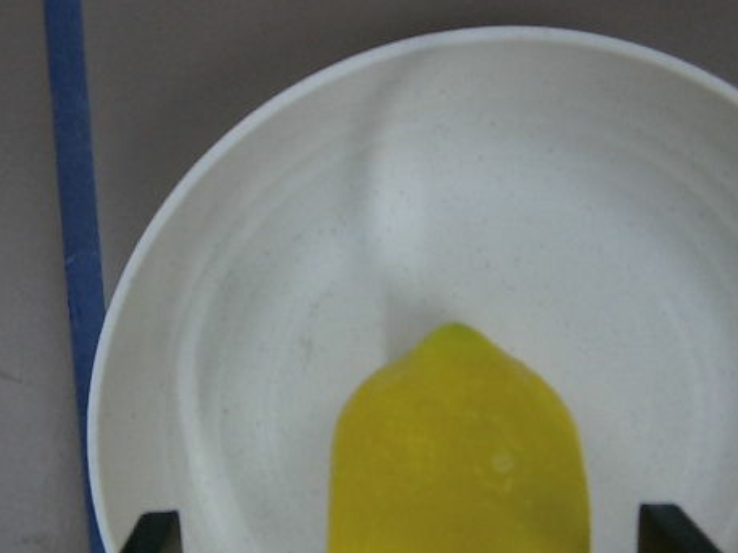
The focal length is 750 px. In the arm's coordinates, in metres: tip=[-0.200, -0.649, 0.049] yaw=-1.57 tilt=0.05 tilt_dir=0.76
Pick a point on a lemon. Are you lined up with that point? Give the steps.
Lemon: pixel (460, 500)
Going straight down, the gripper lands at: (404, 524)
Offset right in the picture ~ 0.010 m
Offset up in the picture ~ 0.012 m
Picture right, in the arm's axes = (cos(yaw), sin(yaw)) = (cos(-1.57), sin(-1.57)) = (0.001, -1.000)
Picture up, in the arm's axes = (-sin(yaw), cos(yaw)) = (1.000, 0.001)
Move = offset right * picture right + offset up * picture up = 0.010 * (0.001, -1.000) + 0.012 * (1.000, 0.001) = (0.012, -0.010) m
Goal = tip + move = (-0.200, -0.649) + (0.012, -0.010) = (-0.188, -0.659) m
Length of the move = sqrt(0.012**2 + (-0.010)**2) = 0.016 m
Lined up (within 0.02 m)? 0.016 < 0.02, so yes
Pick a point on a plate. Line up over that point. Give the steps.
Plate: pixel (569, 194)
Going straight down, the gripper lands at: (404, 524)
Offset right in the picture ~ 0.045 m
Offset up in the picture ~ 0.070 m
Picture right, in the arm's axes = (cos(yaw), sin(yaw)) = (cos(-1.57), sin(-1.57)) = (0.001, -1.000)
Picture up, in the arm's axes = (-sin(yaw), cos(yaw)) = (1.000, 0.001)
Move = offset right * picture right + offset up * picture up = 0.045 * (0.001, -1.000) + 0.070 * (1.000, 0.001) = (0.070, -0.045) m
Goal = tip + move = (-0.200, -0.649) + (0.070, -0.045) = (-0.130, -0.694) m
Length of the move = sqrt(0.070**2 + (-0.045)**2) = 0.083 m
Lined up already (within 0.02 m)? 0.083 >= 0.02, so no
